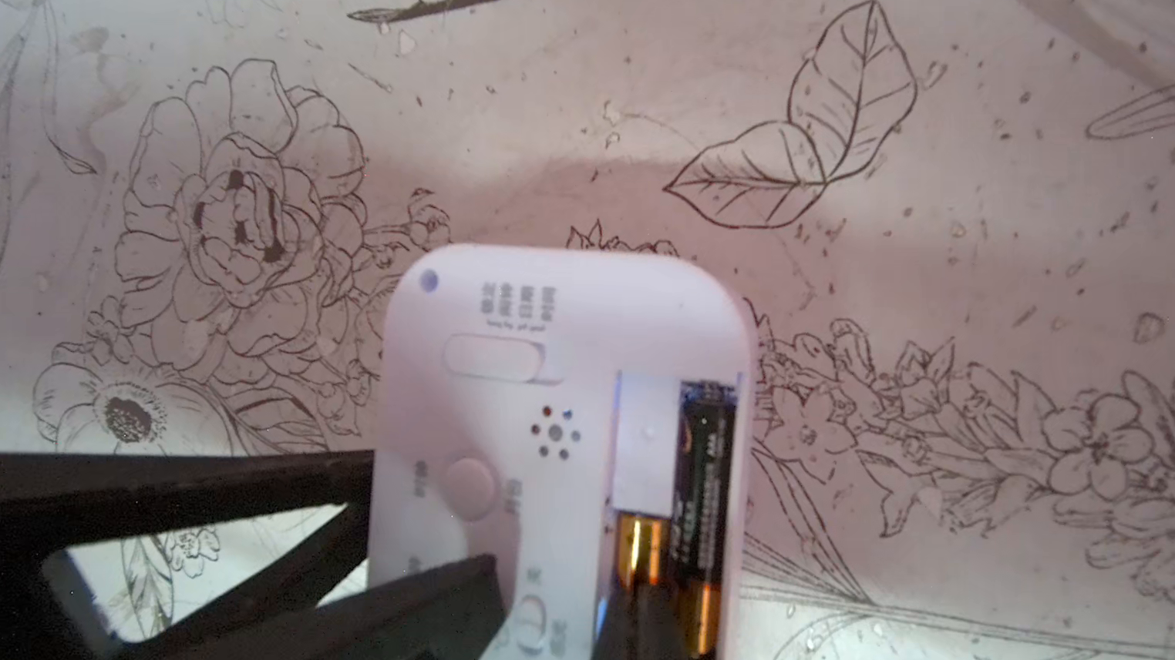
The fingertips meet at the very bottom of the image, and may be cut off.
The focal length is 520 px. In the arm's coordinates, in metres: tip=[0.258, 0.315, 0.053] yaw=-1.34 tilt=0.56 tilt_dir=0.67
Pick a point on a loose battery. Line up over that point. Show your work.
Loose battery: pixel (639, 541)
Spot straight below the gripper: (681, 536)
Offset right in the picture ≈ 0.001 m
Offset up in the picture ≈ 0.014 m
Picture right, in the arm's axes = (cos(yaw), sin(yaw)) = (cos(-1.34), sin(-1.34)) = (0.229, -0.973)
Picture up, in the arm's axes = (-sin(yaw), cos(yaw)) = (0.973, 0.229)
Move = offset right × picture right + offset up × picture up = 0.001 × (0.229, -0.973) + 0.014 × (0.973, 0.229) = (0.014, 0.002) m
New position = tip + move = (0.258, 0.315) + (0.014, 0.002) = (0.272, 0.317) m
Distance to move = √(0.014² + 0.002²) = 0.014 m
Lined up before moving (within 0.02 m)? 0.014 < 0.02, so yes
